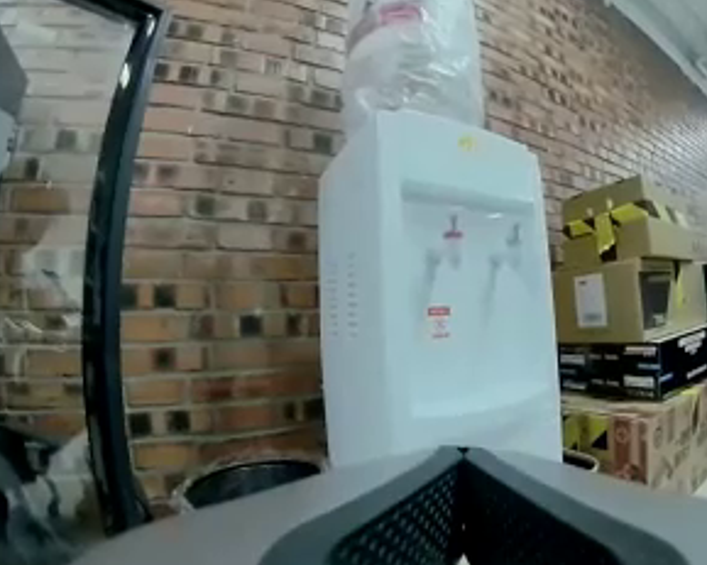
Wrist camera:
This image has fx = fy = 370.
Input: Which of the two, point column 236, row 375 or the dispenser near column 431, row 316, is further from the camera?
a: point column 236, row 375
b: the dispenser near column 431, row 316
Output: a
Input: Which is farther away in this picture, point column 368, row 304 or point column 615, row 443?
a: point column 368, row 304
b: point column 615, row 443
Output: b
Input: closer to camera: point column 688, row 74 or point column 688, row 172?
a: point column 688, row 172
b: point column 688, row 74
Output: a
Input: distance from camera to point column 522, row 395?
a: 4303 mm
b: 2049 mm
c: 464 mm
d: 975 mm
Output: c
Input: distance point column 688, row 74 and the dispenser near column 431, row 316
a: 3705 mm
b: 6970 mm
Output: a
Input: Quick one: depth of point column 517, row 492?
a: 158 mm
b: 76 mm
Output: b
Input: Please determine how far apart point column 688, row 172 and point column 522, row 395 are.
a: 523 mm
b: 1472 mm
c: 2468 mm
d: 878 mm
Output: c
